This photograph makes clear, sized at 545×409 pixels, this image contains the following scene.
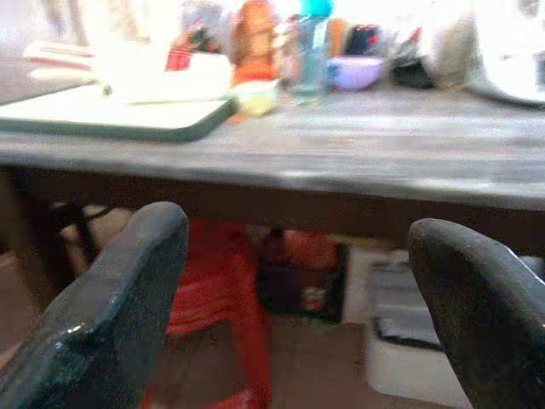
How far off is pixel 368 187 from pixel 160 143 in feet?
0.867

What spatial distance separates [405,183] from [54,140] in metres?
0.438

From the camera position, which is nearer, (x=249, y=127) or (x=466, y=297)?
(x=466, y=297)

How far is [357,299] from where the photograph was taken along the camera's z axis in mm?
998

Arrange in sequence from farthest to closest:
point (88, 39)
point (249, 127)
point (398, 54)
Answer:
point (88, 39) → point (398, 54) → point (249, 127)

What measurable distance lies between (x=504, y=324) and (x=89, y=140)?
0.496 meters

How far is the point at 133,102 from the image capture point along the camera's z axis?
1.800ft

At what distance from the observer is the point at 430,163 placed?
1.184 ft

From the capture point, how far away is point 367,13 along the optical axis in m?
0.848

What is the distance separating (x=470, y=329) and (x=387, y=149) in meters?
0.352

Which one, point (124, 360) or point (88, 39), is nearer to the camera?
point (124, 360)

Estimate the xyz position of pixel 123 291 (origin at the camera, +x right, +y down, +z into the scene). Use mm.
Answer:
(-27, 15, 61)

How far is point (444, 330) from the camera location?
8.3 centimetres

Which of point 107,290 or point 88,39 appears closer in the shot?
point 107,290

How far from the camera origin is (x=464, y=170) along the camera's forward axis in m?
0.342

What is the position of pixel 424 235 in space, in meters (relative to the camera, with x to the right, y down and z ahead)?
(0.039, 0.008, 0.091)

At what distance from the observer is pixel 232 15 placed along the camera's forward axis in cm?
84.7

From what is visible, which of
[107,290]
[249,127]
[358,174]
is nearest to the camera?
[107,290]

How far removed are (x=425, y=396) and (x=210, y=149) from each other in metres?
0.811

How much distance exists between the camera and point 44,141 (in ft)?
1.487

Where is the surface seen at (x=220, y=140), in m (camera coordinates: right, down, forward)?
(-0.071, -0.082, 0.448)

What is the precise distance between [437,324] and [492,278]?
2.6 cm

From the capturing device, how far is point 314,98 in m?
0.639
